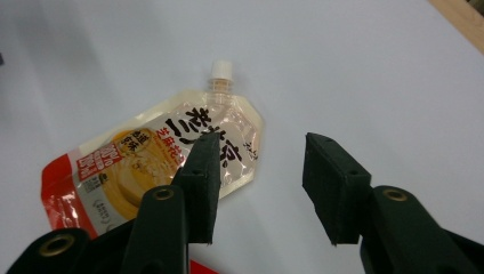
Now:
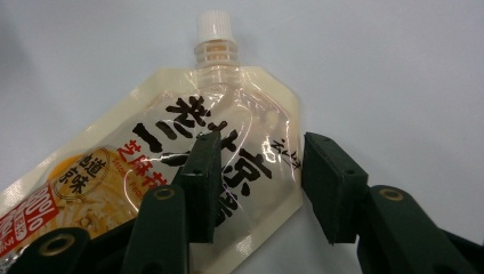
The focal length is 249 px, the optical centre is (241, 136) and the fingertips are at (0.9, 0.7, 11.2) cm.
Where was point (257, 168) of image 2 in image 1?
[234, 154]
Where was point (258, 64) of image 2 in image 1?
[244, 95]
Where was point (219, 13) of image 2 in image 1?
[227, 63]
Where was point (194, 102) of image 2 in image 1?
[202, 111]
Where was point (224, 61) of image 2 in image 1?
[224, 91]
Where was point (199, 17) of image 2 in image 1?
[214, 63]
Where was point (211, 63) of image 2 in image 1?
[216, 91]
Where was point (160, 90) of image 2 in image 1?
[183, 101]
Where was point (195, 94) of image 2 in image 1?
[204, 107]
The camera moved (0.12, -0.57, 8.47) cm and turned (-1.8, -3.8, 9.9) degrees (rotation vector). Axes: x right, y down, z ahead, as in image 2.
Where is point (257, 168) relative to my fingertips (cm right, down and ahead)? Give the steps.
In image 1: (234, 154)
Lens distortion: small
Without the rotation = (234, 154) rotated by (1.8, 3.8, -9.9) degrees = (253, 146)
Parallax in y = 146 - 168 = -22 px
Pixels from centre = 146 - 136 = 10 px
Depth = (focal length * move down - pixels from centre * move ahead) / parallax = (249 * (-0.57) - 10 * 8.47) / (-22) = (-141.93 - 84.7) / (-22) = -226.63 / (-22) = 10.3 cm
Right of the camera = (x - centre x) * depth / focal length = (257 - 241) * 10.3 / 249 = 0.7 cm
Down from the camera = (y - centre y) * depth / focal length = (168 - 136) * 10.3 / 249 = 1.3 cm
From the fingertips = (right, down, depth) - fingertips = (0.7, 1.3, 10.3) - (0.9, 0.7, 11.2) = (-0.2, 0.6, -0.9) cm
Between the fingers? yes
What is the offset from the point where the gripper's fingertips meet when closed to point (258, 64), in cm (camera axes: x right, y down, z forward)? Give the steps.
In image 1: (244, 95)
Lens distortion: small
Without the rotation = (244, 95) rotated by (1.8, 3.8, -9.9) degrees = (253, 86)
Parallax in y = 86 - 64 = 22 px
Pixels from centre = 86 - 136 = -50 px
Depth = (focal length * move down - pixels from centre * move ahead) / parallax = (249 * (-0.57) - (-50) * 8.47) / 22 = (-141.93 - (-423.5)) / 22 = 281.57 / 22 = 12.8 cm
Right of the camera = (x - centre x) * depth / focal length = (258 - 241) * 12.8 / 249 = 0.9 cm
Down from the camera = (y - centre y) * depth / focal length = (64 - 136) * 12.8 / 249 = -3.7 cm
From the fingertips = (right, down, depth) - fingertips = (0.9, -3.7, 12.8) - (0.9, 0.7, 11.2) = (0.0, -4.4, 1.6) cm
Between the fingers? no
